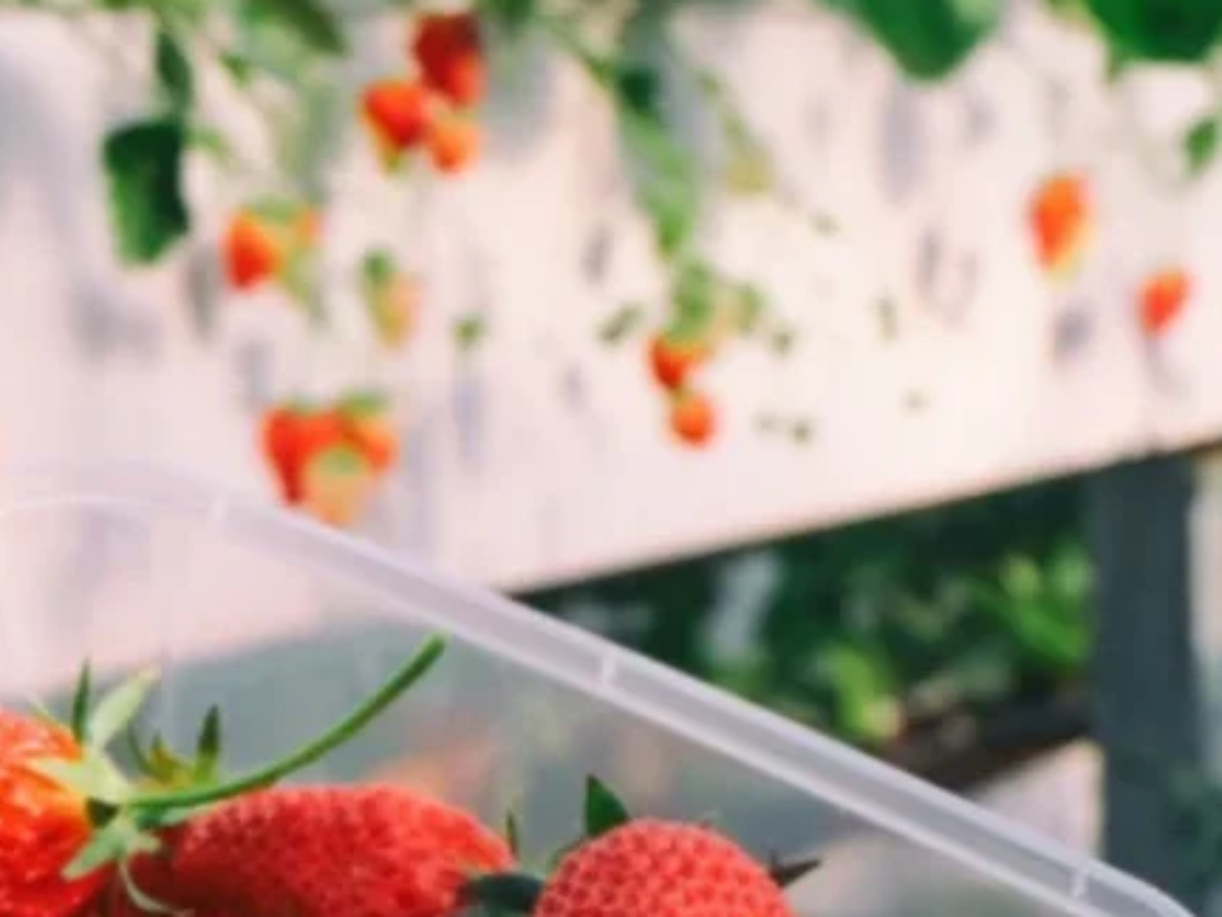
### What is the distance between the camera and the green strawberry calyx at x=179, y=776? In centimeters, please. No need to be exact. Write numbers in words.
thirty-eight centimetres

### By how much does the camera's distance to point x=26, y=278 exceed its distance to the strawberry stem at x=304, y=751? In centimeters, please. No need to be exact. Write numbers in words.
eight centimetres

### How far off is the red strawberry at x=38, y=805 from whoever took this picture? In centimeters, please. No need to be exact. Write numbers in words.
thirty-seven centimetres

